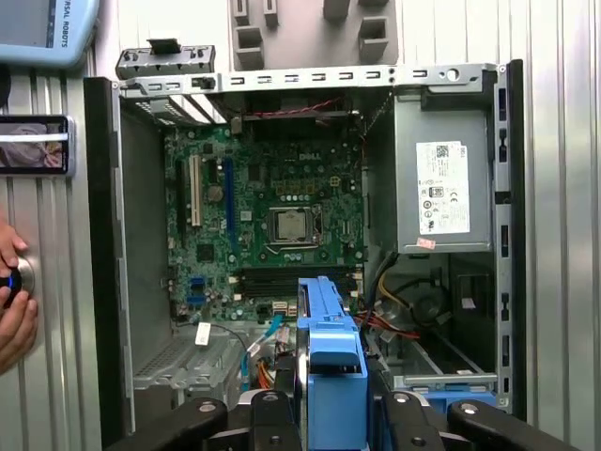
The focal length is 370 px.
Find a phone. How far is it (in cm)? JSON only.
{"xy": [36, 143], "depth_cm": 47.1}
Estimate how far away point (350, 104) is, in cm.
32.9
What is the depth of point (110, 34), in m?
0.475
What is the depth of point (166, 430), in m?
0.094
